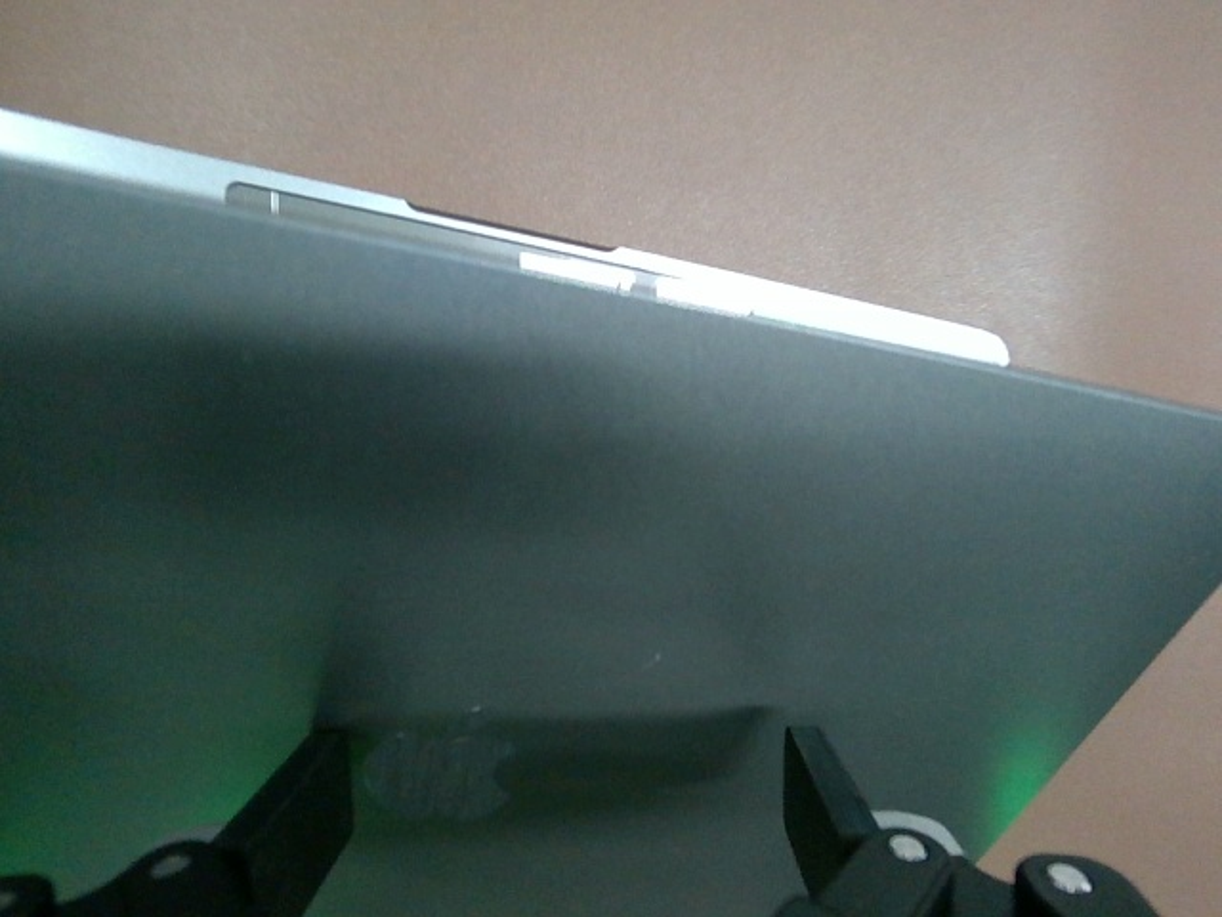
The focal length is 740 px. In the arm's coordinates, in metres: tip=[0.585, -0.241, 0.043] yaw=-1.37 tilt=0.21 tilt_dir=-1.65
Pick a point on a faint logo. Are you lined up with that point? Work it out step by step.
Faint logo: pixel (443, 776)
Where the gripper would land: (570, 746)
Gap right in the image ≈ -0.026 m
Gap up in the image ≈ 0.007 m, after correcting for the viewing angle (in raw pixels, the point is below the landing spot)
Image right, in the arm's axes = (cos(yaw), sin(yaw)) = (cos(-1.37), sin(-1.37)) = (0.199, -0.980)
Image up, in the arm's axes = (-sin(yaw), cos(yaw)) = (0.980, 0.199)
Move = gap right × image right + gap up × image up = -0.026 × (0.199, -0.980) + 0.007 × (0.980, 0.199) = (0.002, 0.027) m
New position = tip + move = (0.585, -0.241) + (0.002, 0.027) = (0.587, -0.214) m
Length of the move = √(0.002² + 0.027²) = 0.027 m
Lined up (within 0.02 m)? 0.027 ≥ 0.02, so no
